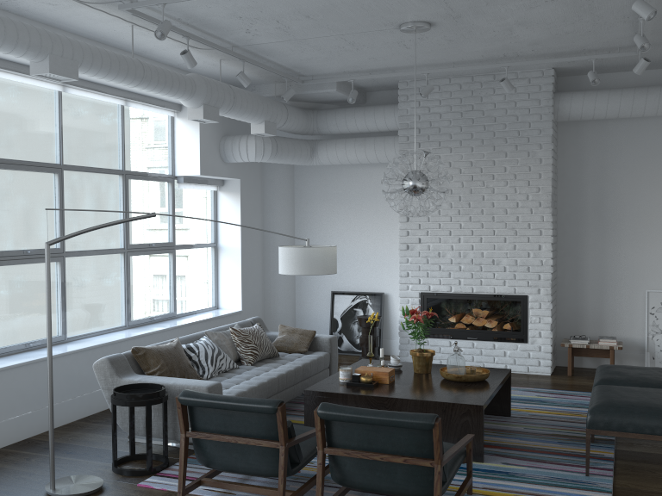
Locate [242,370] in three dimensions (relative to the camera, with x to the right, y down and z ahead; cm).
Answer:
(-74, 103, 638)

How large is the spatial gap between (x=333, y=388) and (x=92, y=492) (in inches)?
74.5

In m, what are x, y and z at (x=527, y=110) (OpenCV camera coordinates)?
(2.06, -1.45, 8.17)

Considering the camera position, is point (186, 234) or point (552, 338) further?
point (186, 234)

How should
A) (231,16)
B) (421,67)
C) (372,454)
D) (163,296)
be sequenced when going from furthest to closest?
1. (163,296)
2. (421,67)
3. (231,16)
4. (372,454)

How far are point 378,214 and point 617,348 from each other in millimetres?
3097

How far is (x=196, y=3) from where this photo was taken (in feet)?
17.9

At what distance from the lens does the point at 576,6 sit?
5768 mm

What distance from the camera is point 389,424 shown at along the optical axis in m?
3.82

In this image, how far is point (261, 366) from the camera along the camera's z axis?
6616 mm

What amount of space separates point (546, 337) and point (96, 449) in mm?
4822

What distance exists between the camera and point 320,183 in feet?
31.7

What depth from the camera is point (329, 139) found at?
31.5 ft

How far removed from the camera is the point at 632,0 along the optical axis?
564 centimetres

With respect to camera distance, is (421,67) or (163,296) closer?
(421,67)

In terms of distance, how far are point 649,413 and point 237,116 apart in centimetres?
465

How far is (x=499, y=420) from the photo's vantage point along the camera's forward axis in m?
6.30

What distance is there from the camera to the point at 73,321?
23053mm

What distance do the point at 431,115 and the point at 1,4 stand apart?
4.69 metres

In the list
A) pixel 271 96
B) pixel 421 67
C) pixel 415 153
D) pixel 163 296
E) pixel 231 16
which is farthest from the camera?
pixel 163 296

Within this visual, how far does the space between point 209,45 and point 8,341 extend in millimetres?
16374

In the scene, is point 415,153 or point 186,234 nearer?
point 415,153

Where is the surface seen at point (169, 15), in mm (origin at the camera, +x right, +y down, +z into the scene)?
(-1231, -1769, 5775)
